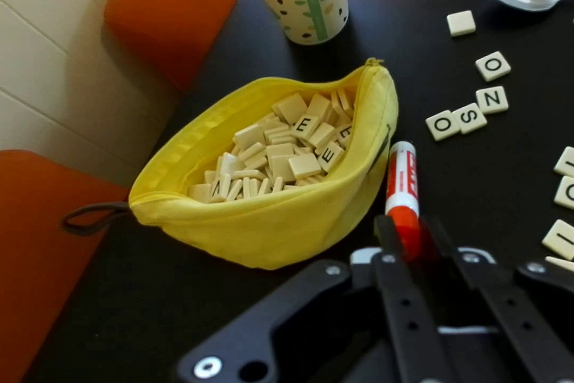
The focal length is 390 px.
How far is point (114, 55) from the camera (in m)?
0.57
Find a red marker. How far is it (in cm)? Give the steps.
Location: (403, 182)
Edges: (386, 202), (418, 199)
Size in pixels = √((418 − 386)² + (202 − 199)²) = 32 px
True size ≈ 1.6 cm
Distance = focal length × true size / size in pixels = 390 × 1.6 / 32 = 19.5 cm
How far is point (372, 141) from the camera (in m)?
0.24
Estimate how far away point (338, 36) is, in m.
0.34
